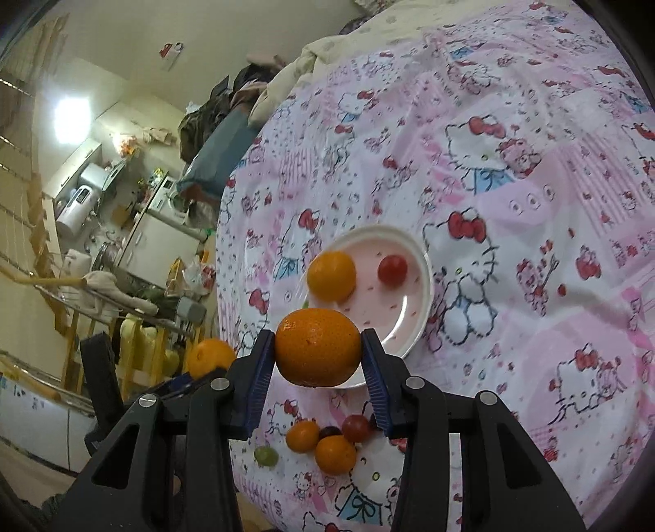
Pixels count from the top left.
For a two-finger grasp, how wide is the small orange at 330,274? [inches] 2.4 inches
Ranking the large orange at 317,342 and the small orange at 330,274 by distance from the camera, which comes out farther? the small orange
